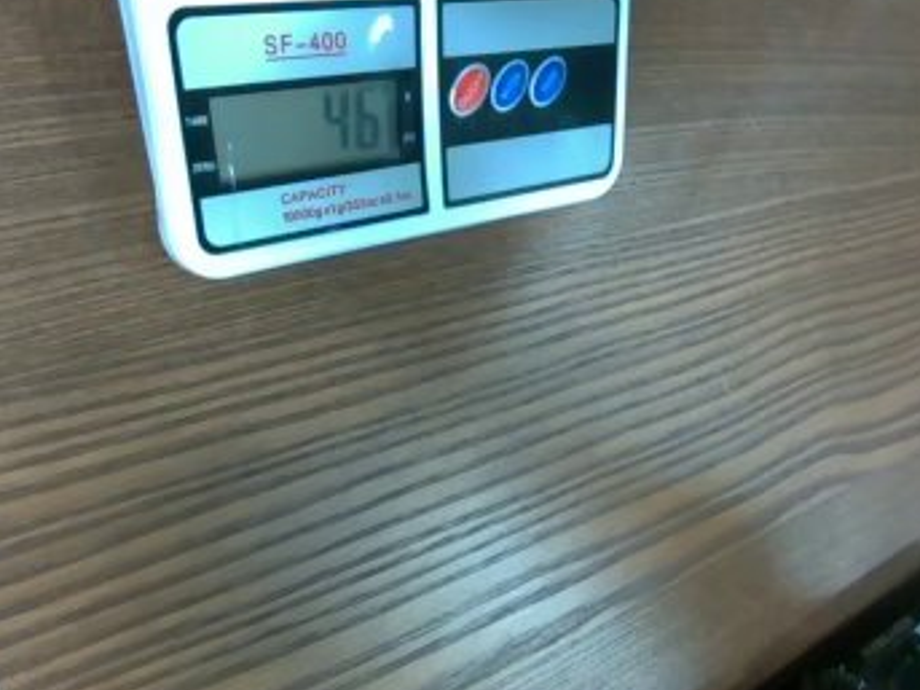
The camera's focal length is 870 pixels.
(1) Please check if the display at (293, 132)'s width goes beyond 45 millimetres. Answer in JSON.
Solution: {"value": false}
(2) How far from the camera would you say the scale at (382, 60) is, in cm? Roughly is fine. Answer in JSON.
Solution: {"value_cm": 22}
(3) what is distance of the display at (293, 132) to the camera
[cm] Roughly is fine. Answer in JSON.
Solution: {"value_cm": 21}
